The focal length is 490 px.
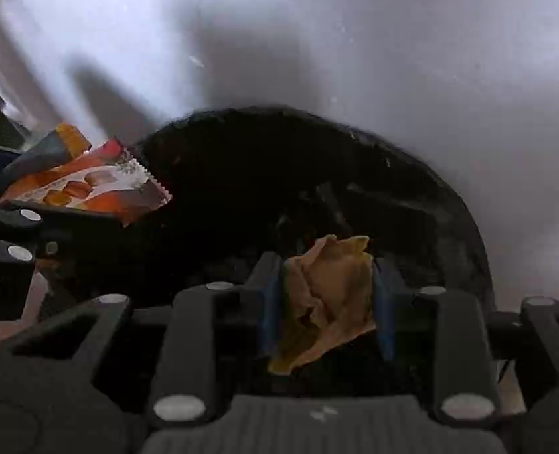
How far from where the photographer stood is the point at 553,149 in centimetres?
21.7

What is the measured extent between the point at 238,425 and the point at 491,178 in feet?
0.805

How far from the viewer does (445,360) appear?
7.0 centimetres

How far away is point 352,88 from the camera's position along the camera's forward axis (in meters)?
0.264

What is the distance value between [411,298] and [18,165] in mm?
161

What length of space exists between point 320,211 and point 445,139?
106 millimetres

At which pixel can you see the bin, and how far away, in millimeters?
[279,161], 330 millimeters

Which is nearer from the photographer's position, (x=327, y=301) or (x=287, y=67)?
(x=327, y=301)

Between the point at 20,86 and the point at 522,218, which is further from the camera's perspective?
the point at 20,86

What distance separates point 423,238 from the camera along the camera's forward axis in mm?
285

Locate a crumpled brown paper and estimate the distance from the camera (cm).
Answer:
(324, 308), 13.2 cm

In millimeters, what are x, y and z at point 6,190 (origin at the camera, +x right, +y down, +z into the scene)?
(-112, -11, 180)

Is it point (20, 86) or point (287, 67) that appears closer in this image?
point (287, 67)

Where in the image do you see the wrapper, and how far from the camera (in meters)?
[91, 181], 0.184 meters

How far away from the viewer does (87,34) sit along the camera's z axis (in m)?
0.387

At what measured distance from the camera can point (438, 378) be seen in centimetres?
6.6

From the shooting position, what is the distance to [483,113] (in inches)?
8.82

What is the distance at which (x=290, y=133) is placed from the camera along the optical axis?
1.028 feet

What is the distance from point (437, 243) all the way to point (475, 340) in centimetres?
20.8

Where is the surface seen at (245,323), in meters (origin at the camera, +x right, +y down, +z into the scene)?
(-0.007, 0.019, 0.095)
